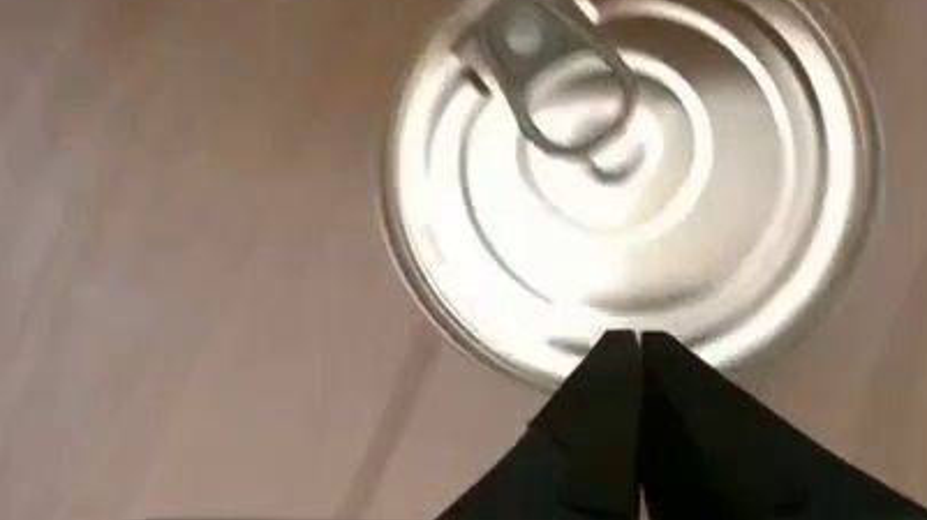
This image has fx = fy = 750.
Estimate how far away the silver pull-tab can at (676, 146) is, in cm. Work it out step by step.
Actual span ≈ 8.9 cm
Edges: (381, 169), (874, 132)
Span in the image = √((874 - 381)² + (169 - 132)²) = 494 px
Distance = focal length × actual span / span in the image = 750 × 8.9 / 494 = 13.5 cm
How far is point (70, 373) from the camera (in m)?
0.18
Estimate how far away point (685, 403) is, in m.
0.08
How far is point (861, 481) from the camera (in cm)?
6.3
